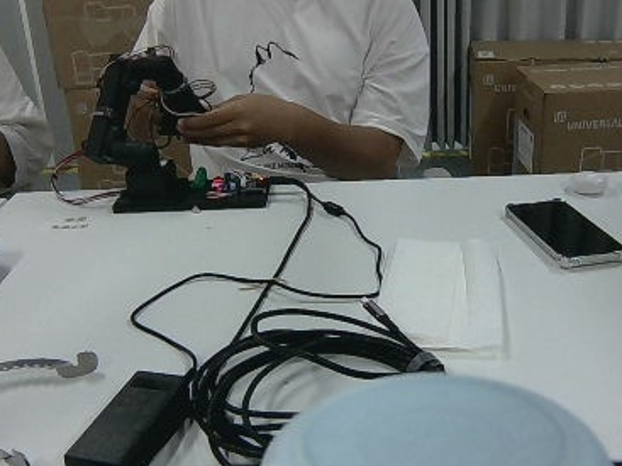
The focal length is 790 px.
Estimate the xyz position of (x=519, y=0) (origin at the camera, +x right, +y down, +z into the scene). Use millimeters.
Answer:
(859, -959, 3182)

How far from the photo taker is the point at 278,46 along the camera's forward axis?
4.527 feet

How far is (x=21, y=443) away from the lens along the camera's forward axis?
629 mm

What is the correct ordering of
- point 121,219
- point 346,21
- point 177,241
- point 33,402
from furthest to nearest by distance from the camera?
point 346,21 > point 121,219 > point 177,241 > point 33,402

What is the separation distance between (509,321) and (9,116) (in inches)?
42.75

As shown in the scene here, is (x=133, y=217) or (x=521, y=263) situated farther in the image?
(x=133, y=217)

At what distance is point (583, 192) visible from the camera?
3.341 ft

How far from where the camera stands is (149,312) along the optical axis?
2.633 feet

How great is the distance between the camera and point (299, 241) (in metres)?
0.932

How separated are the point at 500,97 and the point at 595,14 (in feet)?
2.241

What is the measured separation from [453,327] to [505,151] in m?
2.341

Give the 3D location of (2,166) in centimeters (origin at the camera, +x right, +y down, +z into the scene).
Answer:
(-52.4, -11.3, 138.7)

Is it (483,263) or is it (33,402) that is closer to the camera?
(33,402)

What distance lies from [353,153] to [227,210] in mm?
359

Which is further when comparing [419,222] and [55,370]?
[419,222]

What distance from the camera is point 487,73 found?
9.436 feet

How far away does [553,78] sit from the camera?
2.598 m

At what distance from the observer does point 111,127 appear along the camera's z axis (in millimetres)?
1064

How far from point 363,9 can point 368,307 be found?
0.785 m

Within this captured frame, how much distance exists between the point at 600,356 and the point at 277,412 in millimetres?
292

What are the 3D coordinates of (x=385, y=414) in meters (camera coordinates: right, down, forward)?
(0.013, 0.031, 0.136)

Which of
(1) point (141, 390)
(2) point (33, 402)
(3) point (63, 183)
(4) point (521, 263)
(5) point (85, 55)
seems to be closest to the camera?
(1) point (141, 390)

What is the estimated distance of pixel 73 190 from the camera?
1.131m
